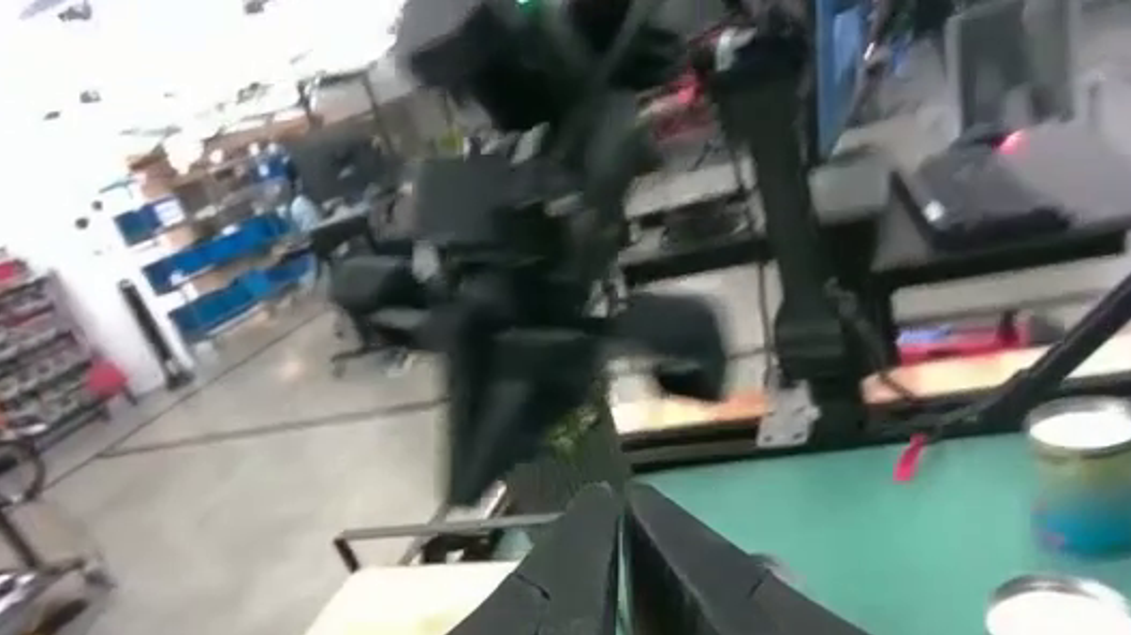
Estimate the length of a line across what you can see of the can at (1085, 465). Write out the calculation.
True size ~ 11.3 cm
Edges: (1085, 400), (1085, 554)
Size in the image = 554 - 400 = 154 px
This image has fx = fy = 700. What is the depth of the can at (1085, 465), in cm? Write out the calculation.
Depth = focal length * true size / size in the image = 700 * 11.3 / 154 = 51.4 cm
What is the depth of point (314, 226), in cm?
453.1
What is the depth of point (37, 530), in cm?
323.6
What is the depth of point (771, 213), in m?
0.611
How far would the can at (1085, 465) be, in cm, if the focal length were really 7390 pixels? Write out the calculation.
Depth = focal length * true size / size in the image = 7390 * 11.3 / 154 = 542.3 cm
